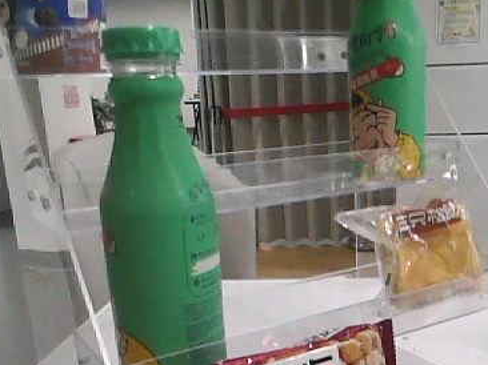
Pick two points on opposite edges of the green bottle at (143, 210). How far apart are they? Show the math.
Physical size ≈ 6.3 cm
Edge pixels: (100, 216), (214, 202)
Apparent size = √((214 - 100)² + (216 - 202)²) = 115 px
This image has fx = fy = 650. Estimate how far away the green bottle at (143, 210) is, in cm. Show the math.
Depth = focal length · physical size / apparent size = 650 · 6.3 / 115 = 35.6 cm
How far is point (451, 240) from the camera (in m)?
0.503
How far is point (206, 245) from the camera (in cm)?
37.6
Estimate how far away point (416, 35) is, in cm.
51.7
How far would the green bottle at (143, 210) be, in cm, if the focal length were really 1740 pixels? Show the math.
Depth = focal length · physical size / apparent size = 1740 · 6.3 / 115 = 95.3 cm
